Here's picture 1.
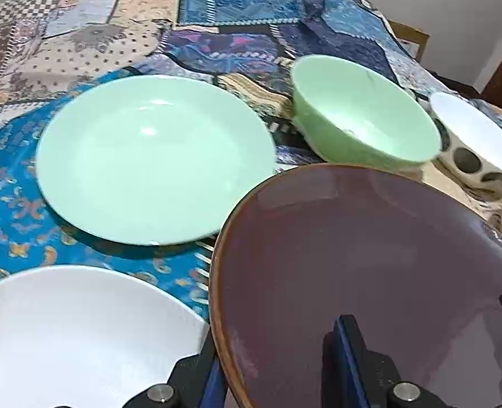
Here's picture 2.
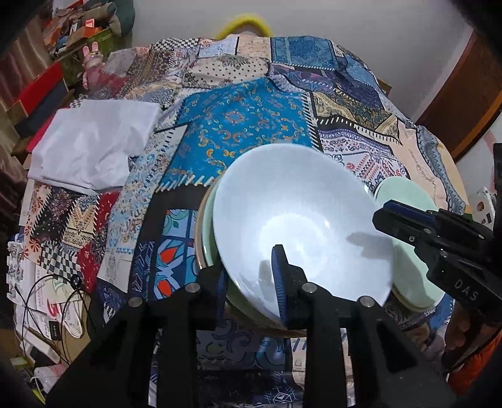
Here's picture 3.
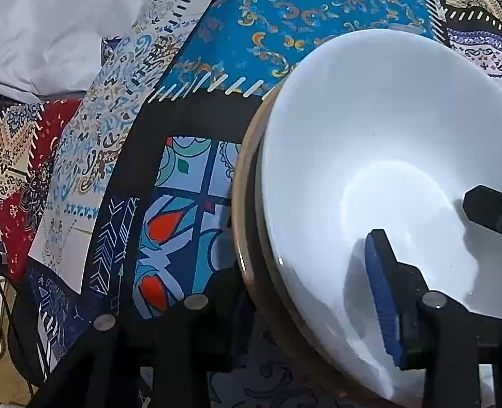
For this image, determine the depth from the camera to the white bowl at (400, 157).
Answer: Close to 14.0 centimetres.
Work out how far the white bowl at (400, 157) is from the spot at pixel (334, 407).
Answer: I get 12.7 centimetres.
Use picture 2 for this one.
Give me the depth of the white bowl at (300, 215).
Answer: Roughly 16.2 centimetres.
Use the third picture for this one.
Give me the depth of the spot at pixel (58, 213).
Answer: About 20.7 centimetres.
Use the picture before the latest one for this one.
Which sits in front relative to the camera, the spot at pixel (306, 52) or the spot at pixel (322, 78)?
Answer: I'd say the spot at pixel (322, 78).
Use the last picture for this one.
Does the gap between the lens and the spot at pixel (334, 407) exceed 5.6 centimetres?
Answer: yep
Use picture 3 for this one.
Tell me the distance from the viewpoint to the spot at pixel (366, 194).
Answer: 13.4 centimetres, roughly.
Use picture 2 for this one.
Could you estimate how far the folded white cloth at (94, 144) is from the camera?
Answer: Its depth is about 36.6 centimetres.
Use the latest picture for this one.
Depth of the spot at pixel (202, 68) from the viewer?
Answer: Estimated at 17.4 centimetres.
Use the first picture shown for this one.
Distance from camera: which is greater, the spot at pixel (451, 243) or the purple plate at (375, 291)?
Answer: That would be the spot at pixel (451, 243).
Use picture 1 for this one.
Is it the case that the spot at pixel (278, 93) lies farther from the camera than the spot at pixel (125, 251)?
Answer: yep
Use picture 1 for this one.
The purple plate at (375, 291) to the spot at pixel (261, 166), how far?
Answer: Close to 15.1 centimetres.
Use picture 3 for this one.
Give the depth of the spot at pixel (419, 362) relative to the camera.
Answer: 6.3 centimetres or so.
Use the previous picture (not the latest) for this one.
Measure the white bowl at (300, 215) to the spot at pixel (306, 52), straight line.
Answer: It comes to 74.3 centimetres.
